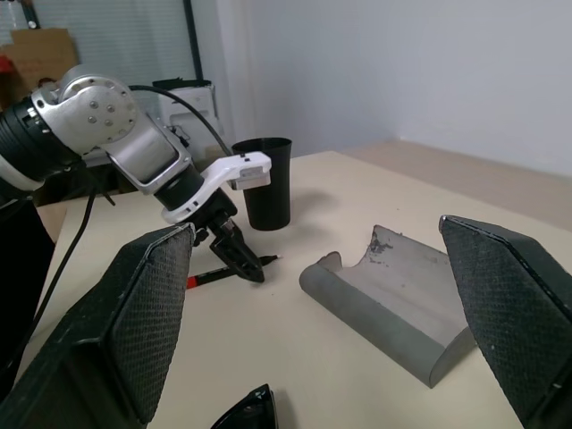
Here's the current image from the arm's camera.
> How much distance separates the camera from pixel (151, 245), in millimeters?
77 mm
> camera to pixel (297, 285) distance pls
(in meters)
0.375 m
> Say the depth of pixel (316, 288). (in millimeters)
338 mm
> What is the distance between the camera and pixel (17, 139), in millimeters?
272 mm
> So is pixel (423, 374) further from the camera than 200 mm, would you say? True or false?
true
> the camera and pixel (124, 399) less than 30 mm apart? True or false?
false
